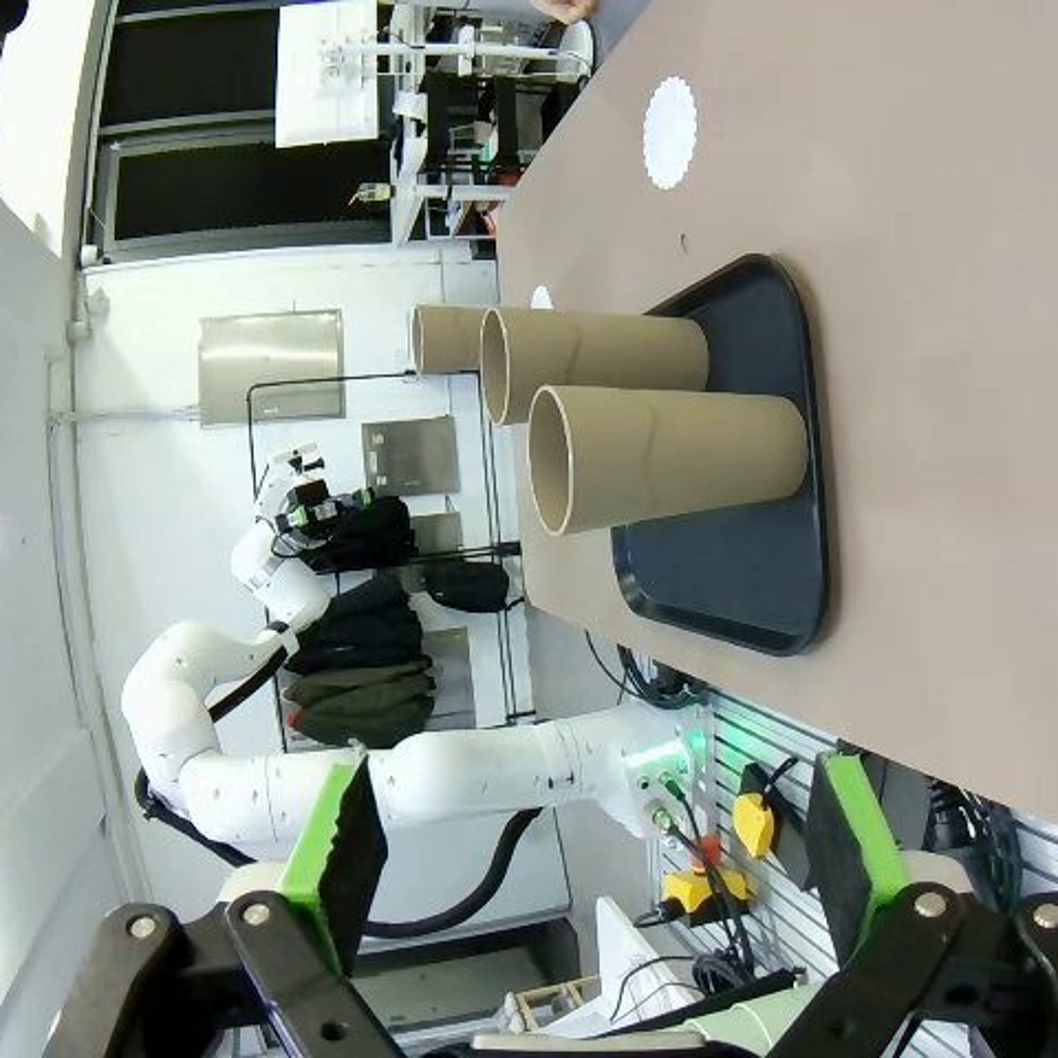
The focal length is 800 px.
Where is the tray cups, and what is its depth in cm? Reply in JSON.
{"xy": [666, 459], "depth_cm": 44.0}
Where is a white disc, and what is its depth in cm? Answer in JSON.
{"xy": [671, 128], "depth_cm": 58.8}
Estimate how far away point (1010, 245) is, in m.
0.305
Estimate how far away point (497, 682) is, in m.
4.375
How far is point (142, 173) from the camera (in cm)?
358.9
